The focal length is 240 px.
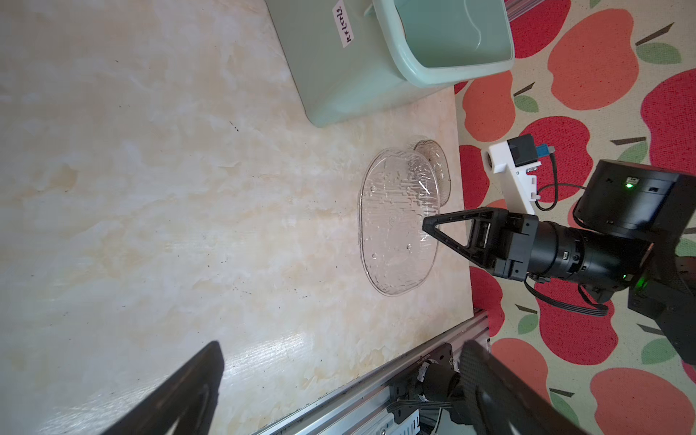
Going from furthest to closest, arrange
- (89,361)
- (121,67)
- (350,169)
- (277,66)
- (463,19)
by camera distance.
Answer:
(463,19) > (350,169) > (277,66) > (121,67) > (89,361)

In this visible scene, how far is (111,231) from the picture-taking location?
229mm

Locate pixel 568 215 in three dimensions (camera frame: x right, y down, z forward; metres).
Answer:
(0.508, 0.006, 0.548)

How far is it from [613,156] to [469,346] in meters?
0.663

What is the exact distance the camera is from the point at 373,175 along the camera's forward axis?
454mm

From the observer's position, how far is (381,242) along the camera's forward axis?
45.1 centimetres

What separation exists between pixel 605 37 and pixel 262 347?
2.724 feet

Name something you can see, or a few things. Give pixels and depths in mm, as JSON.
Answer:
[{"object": "white handwritten label", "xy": [343, 24], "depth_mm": 260}]

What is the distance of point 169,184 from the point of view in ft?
0.854

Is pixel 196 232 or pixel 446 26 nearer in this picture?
pixel 196 232

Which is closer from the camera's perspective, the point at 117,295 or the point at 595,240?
the point at 117,295

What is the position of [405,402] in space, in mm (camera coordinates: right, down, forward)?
(108, 304, 418)

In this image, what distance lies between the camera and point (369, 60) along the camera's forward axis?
0.252 meters

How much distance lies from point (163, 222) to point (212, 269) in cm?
6.8

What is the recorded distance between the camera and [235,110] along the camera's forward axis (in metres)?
0.310

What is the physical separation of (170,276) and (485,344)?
2.476 feet

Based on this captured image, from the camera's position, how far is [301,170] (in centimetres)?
35.9

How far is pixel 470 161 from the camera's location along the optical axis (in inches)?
28.13
